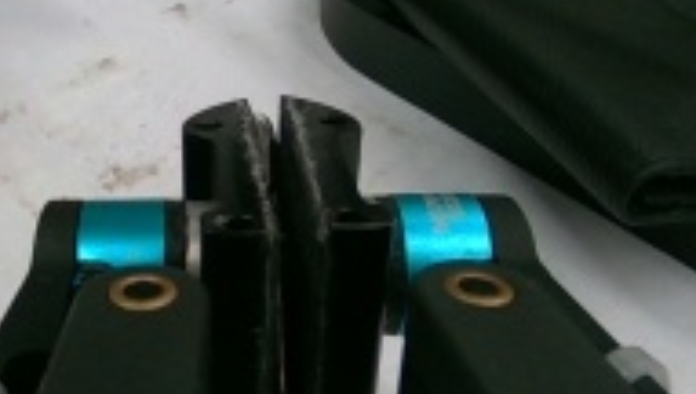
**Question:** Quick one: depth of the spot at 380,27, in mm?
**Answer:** 296 millimeters

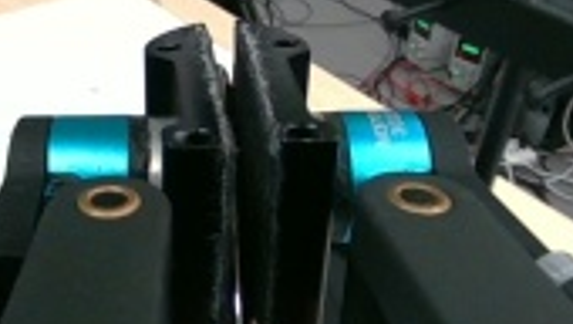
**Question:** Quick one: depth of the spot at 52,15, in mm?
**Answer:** 673 millimeters

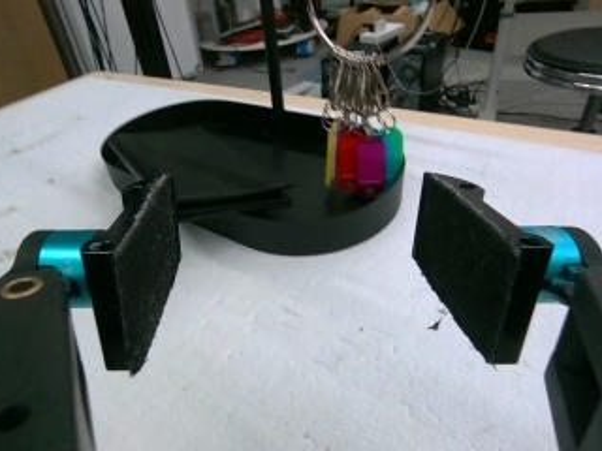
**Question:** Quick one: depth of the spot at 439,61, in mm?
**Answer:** 1777 millimeters

